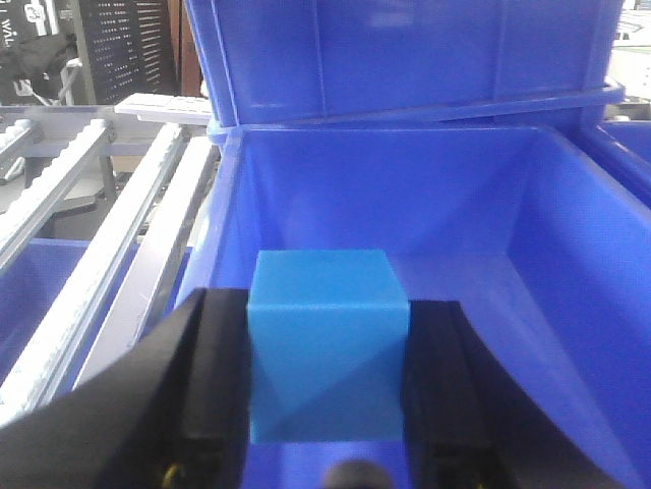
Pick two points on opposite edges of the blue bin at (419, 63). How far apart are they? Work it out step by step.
True size ~ 42.9 cm
Edge pixels: (201, 63), (606, 63)
Apparent size = 606 - 201 = 405 px
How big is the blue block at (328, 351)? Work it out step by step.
True size ~ 4.6 cm
Edge pixels: (328, 251), (328, 440)
Apparent size = 440 - 251 = 189 px
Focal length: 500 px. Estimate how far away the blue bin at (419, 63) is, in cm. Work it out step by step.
Depth = focal length * true size / apparent size = 500 * 42.9 / 405 = 53.0 cm
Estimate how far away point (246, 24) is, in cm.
49.8
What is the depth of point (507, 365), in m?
0.483
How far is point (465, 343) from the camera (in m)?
0.096
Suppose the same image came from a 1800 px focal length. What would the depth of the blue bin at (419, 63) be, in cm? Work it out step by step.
Depth = focal length * true size / apparent size = 1800 * 42.9 / 405 = 190.7 cm
